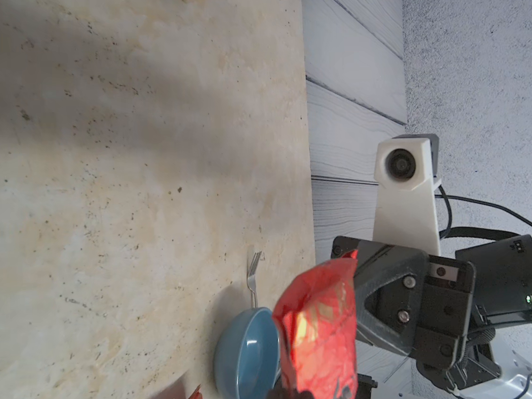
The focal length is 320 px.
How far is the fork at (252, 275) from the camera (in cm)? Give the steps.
Physical size ≈ 6.1 cm
Endpoints: (251, 297), (255, 252)
Apparent size = sqrt((255 - 251)^2 + (297 - 252)^2) = 45 px
Depth = focal length * physical size / apparent size = 320 * 6.1 / 45 = 43.4 cm
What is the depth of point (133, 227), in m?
0.259
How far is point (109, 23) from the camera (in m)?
0.240
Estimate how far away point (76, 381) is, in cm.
21.3
